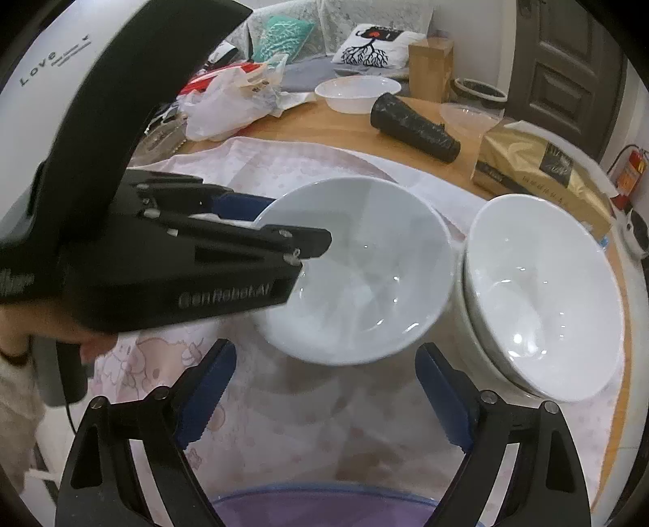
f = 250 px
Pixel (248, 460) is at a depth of 127mm.
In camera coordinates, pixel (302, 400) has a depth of 146mm.
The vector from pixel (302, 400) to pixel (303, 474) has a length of 52mm.
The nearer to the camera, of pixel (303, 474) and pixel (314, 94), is pixel (303, 474).
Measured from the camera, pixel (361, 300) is 159mm away.
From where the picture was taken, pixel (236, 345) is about 171mm away.
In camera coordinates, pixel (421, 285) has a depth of 128mm.
